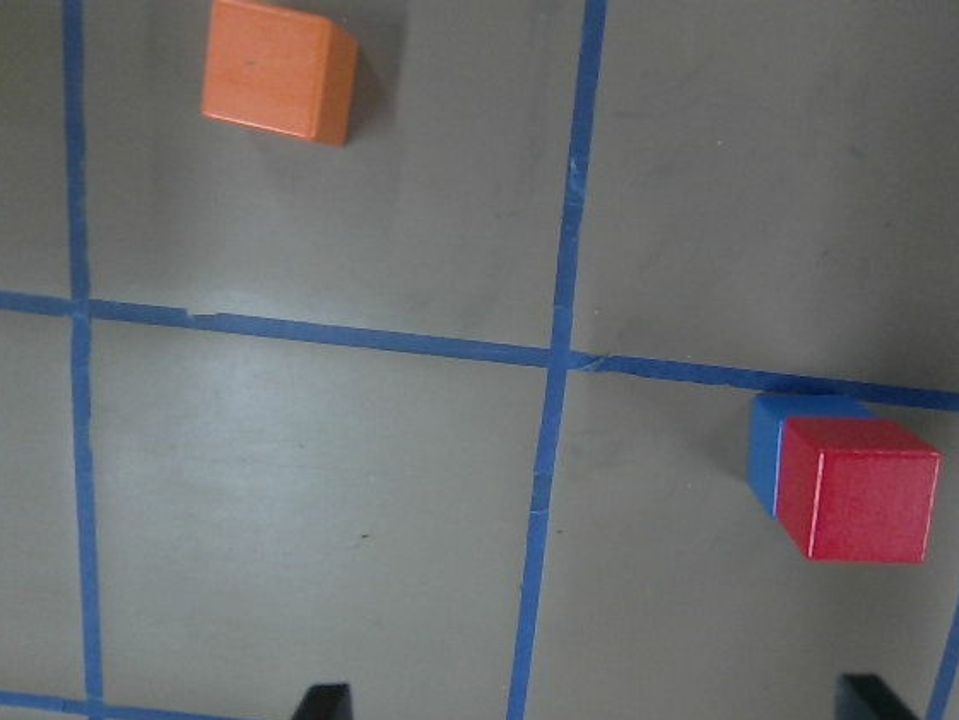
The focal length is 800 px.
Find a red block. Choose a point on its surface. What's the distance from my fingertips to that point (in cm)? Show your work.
Where the fingertips would meet: pixel (588, 696), depth ≈ 16.0 cm
Red block: pixel (858, 478), depth ≈ 31.7 cm
Forward = object depth - fingertip depth = 31.7 - 16.0 = 15.7 cm
Right of the fingertips ≈ 11.9 cm
Down from the fingertips ≈ -3.1 cm
Total distance = √(forward² + right² + down²) = √(15.7² + 11.9² + (-3.1)²) = 19.9 cm
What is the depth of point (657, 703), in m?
0.45
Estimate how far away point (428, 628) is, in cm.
44.5
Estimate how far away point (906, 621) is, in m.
0.44
